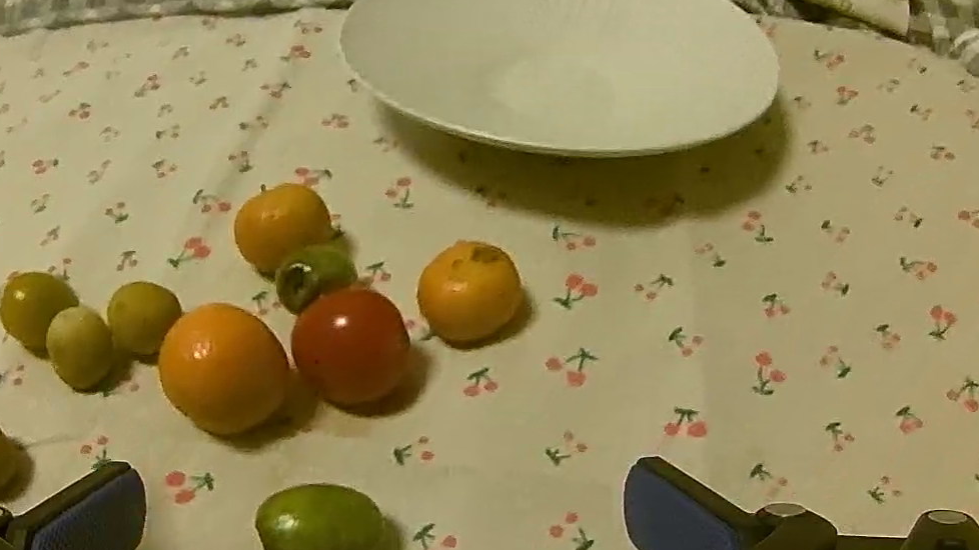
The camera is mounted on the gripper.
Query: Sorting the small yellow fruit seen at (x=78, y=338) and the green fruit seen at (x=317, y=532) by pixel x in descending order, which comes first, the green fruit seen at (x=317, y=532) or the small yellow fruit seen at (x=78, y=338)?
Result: the green fruit
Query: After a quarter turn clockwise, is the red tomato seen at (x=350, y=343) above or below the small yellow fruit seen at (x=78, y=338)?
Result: below
